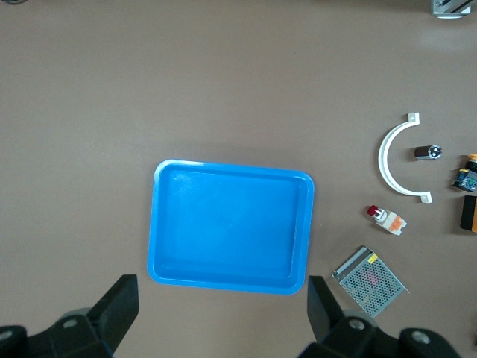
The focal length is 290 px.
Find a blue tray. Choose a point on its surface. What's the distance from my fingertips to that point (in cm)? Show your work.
Where the fingertips would meet: at (222, 291), depth ≈ 16.4 cm
Blue tray: at (231, 224), depth ≈ 63.1 cm
Forward = object depth − fingertip depth = 63.1 − 16.4 = 46.7 cm
Right of the fingertips ≈ -1.0 cm
Down from the fingertips ≈ 2.9 cm
Total distance = √(forward² + right² + down²) = √(46.7² + (-1.0)² + 2.9²) = 46.8 cm
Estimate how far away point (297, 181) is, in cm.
61.9
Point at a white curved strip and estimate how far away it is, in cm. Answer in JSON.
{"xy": [413, 121], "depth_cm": 62.6}
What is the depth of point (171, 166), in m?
0.604
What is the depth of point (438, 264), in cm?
65.0
